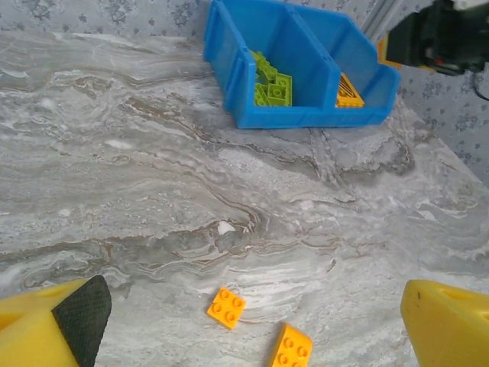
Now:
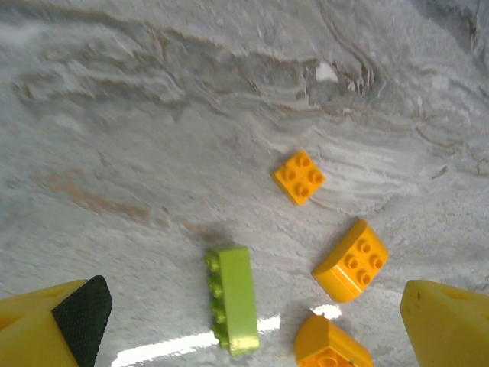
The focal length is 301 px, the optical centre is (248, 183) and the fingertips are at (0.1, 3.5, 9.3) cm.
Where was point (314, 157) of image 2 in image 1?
[233, 288]
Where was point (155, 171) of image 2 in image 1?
[117, 341]
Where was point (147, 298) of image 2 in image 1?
out of view
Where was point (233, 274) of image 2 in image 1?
out of view
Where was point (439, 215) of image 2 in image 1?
[344, 297]
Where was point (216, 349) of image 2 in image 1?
out of view
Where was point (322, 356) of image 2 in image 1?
out of view
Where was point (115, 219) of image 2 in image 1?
out of view
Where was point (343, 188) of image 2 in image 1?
[263, 303]
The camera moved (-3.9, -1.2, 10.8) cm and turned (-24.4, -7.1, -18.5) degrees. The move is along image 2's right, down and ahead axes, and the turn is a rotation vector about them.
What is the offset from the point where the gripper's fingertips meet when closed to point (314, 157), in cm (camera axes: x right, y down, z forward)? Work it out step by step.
Same point in image 1: (233, 288)
Lens distortion: small
Corrected for the turn = (233, 288) rotated by (24.4, 7.1, 18.5) degrees = (259, 154)
Parallax in x = 259 - 314 = -55 px
Pixels from centre = 259 - 248 = 11 px
Depth = (focal length · move right - pixels from centre · move ahead) / parallax = (301 · (-3.9) - 11 · 10.8) / (-55) = (-1173.9 - 118.8) / (-55) = -1292.7 / (-55) = 23.5 cm
Right of the camera = (x - centre x) · depth / focal length = (314 - 248) · 23.5 / 301 = 5.2 cm
Down from the camera = (y - centre y) · depth / focal length = (157 - 183) · 23.5 / 301 = -2.0 cm
From the fingertips = (right, down, depth) - fingertips = (5.2, -2.0, 23.5) - (0.1, 3.5, 9.3) = (5.1, -5.5, 14.2) cm
Is that point where the fingertips would close? no
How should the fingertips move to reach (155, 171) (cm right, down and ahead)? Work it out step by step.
Same point in image 1: (117, 341)
Lens distortion: small
Corrected for the turn = (117, 341) rotated by (24.4, 7.1, 18.5) degrees = (150, 162)
Parallax in y = 162 - 171 = -9 px, too small to triangulate
Depth ≈ 20.5 cm
Right of the camera = (x - centre x) · depth / focal length = (155 - 248) · 20.5 / 301 = -6.3 cm
Down from the camera = (y - centre y) · depth / focal length = (171 - 183) · 20.5 / 301 = -0.8 cm
From the fingertips = (right, down, depth) - fingertips = (-6.3, -0.8, 20.5) - (0.1, 3.5, 9.3) = (-6.4, -4.3, 11.2) cm
Is that point where the fingertips would close? no
